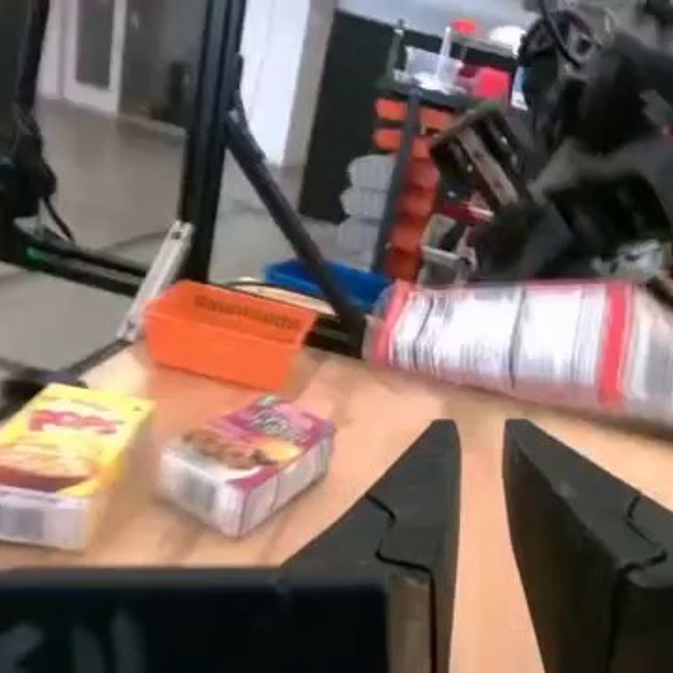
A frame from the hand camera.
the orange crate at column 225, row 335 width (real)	144 mm
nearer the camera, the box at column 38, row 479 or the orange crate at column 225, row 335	the box
